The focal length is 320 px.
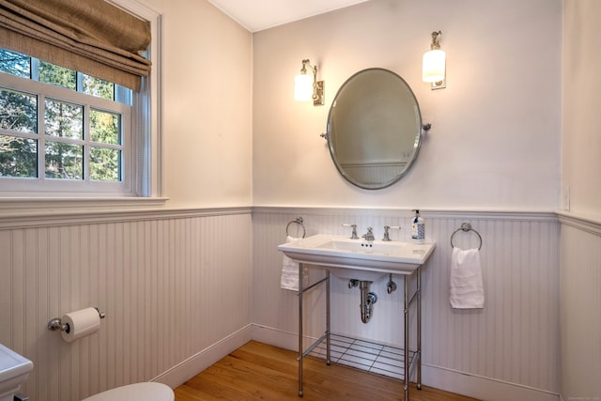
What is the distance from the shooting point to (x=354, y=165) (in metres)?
2.20

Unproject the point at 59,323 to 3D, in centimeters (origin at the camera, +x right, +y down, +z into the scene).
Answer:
(-102, 52, 137)

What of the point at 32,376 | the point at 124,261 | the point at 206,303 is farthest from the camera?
the point at 206,303

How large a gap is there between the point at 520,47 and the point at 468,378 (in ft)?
6.23

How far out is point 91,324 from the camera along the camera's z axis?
4.54ft

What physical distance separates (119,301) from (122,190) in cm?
58

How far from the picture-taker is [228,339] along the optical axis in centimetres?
235

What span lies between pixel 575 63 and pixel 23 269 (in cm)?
254

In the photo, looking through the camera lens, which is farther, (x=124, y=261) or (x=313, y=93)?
(x=313, y=93)

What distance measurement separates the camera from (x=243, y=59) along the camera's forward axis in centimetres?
250

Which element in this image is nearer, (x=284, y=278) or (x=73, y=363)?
(x=73, y=363)

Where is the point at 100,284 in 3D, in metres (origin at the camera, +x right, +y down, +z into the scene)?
(-0.96, 0.40, 1.54)

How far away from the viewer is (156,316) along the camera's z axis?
1827 millimetres

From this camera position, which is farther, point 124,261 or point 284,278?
point 284,278

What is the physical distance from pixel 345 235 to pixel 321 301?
518mm

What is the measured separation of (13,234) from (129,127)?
30.6 inches

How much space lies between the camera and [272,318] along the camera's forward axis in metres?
2.51

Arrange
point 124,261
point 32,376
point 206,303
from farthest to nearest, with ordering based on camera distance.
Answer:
point 206,303
point 124,261
point 32,376

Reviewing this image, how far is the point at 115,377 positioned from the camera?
5.29 ft

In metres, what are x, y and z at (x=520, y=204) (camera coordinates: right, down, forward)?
(1.22, 0.02, 1.78)

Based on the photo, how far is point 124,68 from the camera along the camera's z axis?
64.6 inches

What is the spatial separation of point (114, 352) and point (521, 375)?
2.16 meters

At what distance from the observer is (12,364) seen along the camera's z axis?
78 centimetres
